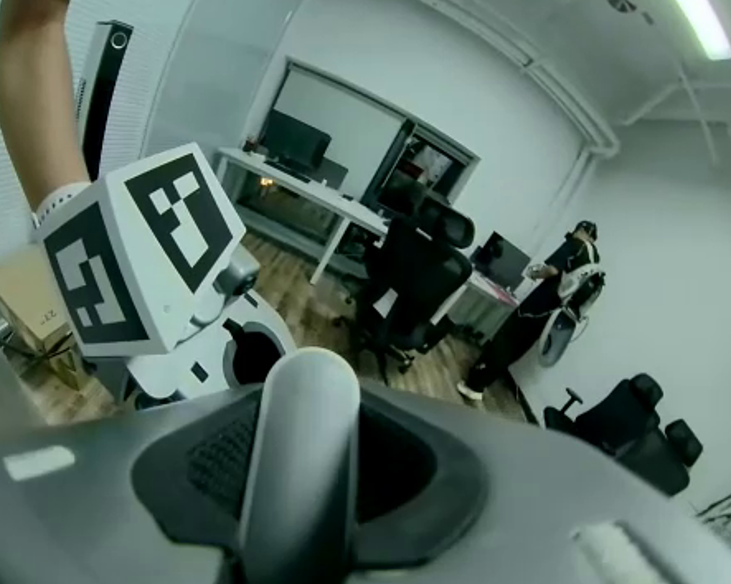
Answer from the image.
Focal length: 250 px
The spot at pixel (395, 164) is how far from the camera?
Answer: ~2.49 meters
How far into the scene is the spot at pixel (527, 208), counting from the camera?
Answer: ~2.65 meters
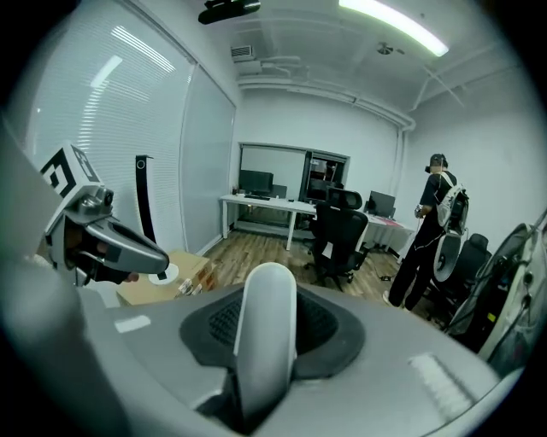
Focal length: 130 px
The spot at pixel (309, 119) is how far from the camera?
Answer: ~2.05 meters
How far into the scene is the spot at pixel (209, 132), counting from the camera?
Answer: ~1.42 meters
